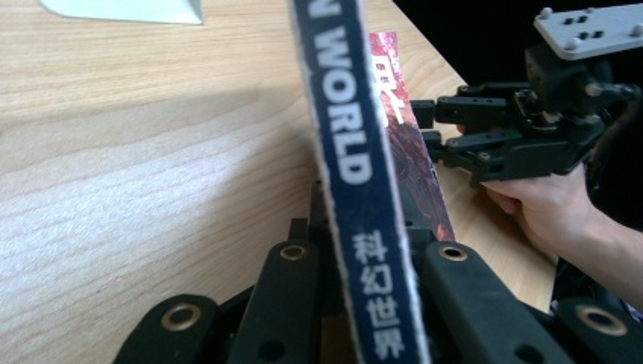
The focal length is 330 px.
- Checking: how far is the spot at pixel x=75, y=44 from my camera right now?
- About 16.5 centimetres.
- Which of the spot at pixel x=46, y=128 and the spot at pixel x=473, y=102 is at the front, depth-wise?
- The spot at pixel x=46, y=128.
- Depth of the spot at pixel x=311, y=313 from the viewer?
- About 5.6 centimetres.
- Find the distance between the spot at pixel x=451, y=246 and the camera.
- About 7.7 centimetres.
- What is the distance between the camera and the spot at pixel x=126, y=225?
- About 13.5 centimetres.
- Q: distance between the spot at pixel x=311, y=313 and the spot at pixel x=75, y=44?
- About 18.8 centimetres.
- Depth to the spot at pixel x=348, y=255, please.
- About 4.7 centimetres.
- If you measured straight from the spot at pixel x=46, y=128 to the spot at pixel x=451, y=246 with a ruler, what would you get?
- About 16.3 centimetres.
